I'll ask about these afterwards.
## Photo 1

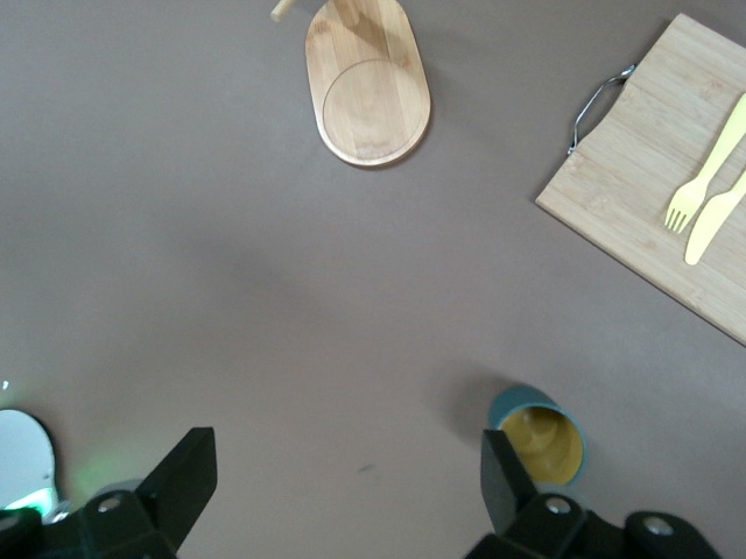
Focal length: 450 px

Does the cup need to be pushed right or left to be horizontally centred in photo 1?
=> left
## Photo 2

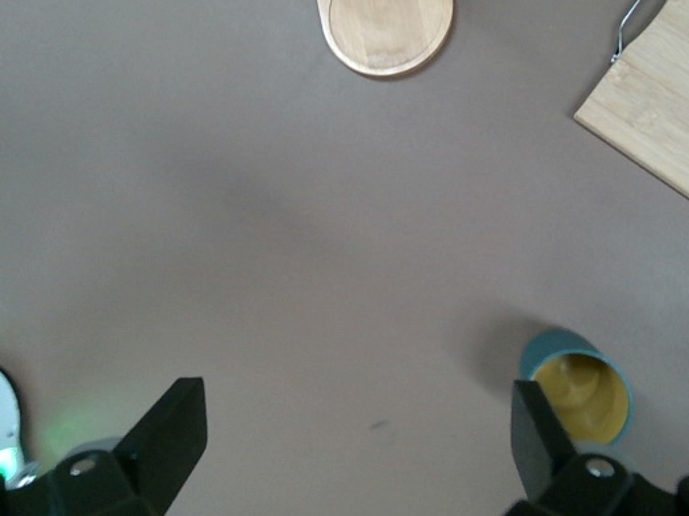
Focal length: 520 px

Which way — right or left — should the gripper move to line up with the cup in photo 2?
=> right
